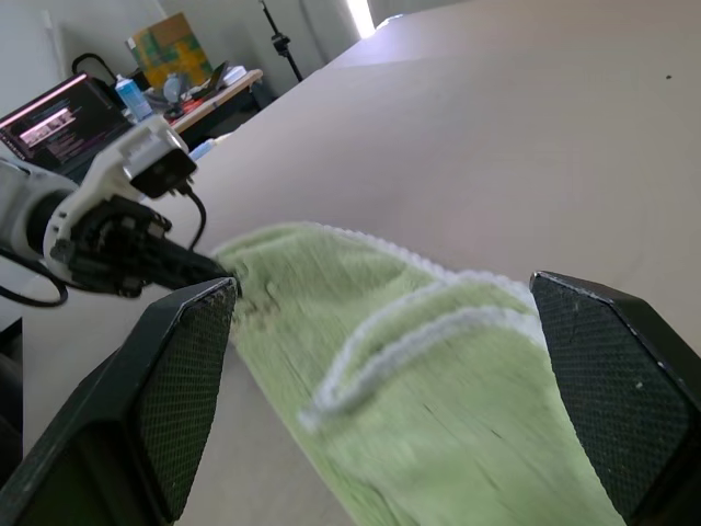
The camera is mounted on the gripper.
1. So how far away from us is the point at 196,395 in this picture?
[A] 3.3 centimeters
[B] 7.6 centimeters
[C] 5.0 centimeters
[B]
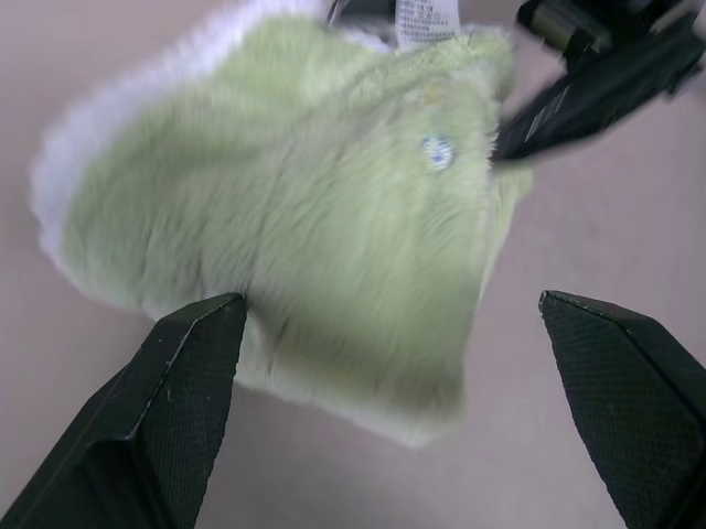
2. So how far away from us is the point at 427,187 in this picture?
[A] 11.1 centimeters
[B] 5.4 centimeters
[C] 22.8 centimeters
[A]
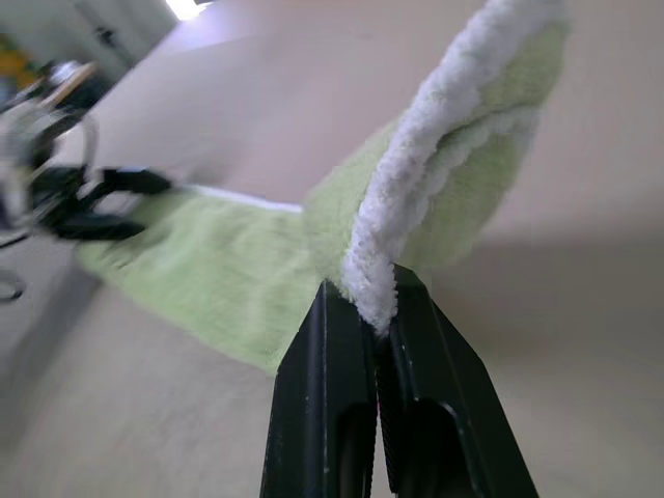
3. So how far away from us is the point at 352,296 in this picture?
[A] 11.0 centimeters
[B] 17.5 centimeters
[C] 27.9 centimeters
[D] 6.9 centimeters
[D]
